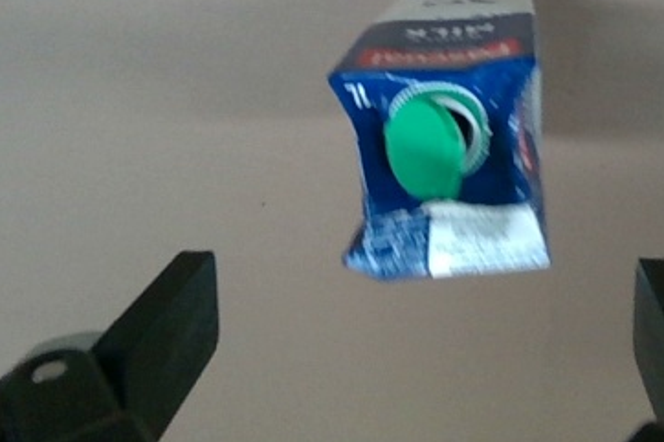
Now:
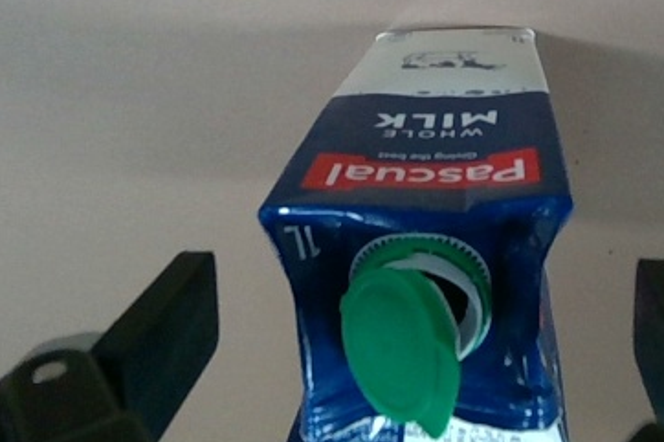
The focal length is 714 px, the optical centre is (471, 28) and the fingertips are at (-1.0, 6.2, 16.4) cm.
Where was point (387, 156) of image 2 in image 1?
[413, 49]
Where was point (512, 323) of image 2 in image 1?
[501, 142]
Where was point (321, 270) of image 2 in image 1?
[371, 116]
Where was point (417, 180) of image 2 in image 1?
[434, 59]
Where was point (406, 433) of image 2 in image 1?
[431, 224]
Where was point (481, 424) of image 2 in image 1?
[479, 205]
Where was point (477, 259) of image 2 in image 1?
[477, 103]
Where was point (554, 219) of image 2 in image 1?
[528, 76]
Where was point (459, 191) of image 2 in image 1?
[463, 62]
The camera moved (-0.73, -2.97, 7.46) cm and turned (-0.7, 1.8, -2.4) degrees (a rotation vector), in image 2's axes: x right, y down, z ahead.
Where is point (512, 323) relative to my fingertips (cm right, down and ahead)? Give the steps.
In image 1: (501, 142)
Lens distortion: small
Without the rotation = (501, 142) rotated by (0.7, -1.8, 2.4) degrees = (474, 134)
Disparity in y = 134 - 323 = -189 px
Pixels from centre = 134 - 28 = 106 px
Depth = (focal length * move down - pixels from centre * move ahead) / disparity = (714 * (-2.97) - 106 * 7.46) / (-189) = (-2120.58 - 790.76) / (-189) = -2911.34 / (-189) = 15.4 cm
Right of the camera = (x - centre x) * depth / focal length = (512 - 471) * 15.4 / 714 = 0.9 cm
Down from the camera = (y - centre y) * depth / focal length = (323 - 28) * 15.4 / 714 = 6.4 cm
Offset = (right, down, depth) - fingertips = (0.9, 6.4, 15.4) - (-1.0, 6.2, 16.4) = (1.9, 0.2, -1.0) cm
Between the fingers? yes
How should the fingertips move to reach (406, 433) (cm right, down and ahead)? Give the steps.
In image 1: (431, 224)
Lens distortion: small
Without the rotation = (431, 224) rotated by (0.7, -1.8, 2.4) degrees = (401, 213)
Disparity in y = 213 - 433 = -220 px
Pixels from centre = 213 - 28 = 185 px
Depth = (focal length * move down - pixels from centre * move ahead) / disparity = (714 * (-2.97) - 185 * 7.46) / (-220) = (-2120.58 - 1380.1) / (-220) = -3500.68 / (-220) = 15.9 cm
Right of the camera = (x - centre x) * depth / focal length = (406 - 471) * 15.9 / 714 = -1.4 cm
Down from the camera = (y - centre y) * depth / focal length = (433 - 28) * 15.9 / 714 = 9.0 cm
Offset = (right, down, depth) - fingertips = (-1.4, 9.0, 15.9) - (-1.0, 6.2, 16.4) = (-0.4, 2.8, -0.5) cm
Between the fingers? no
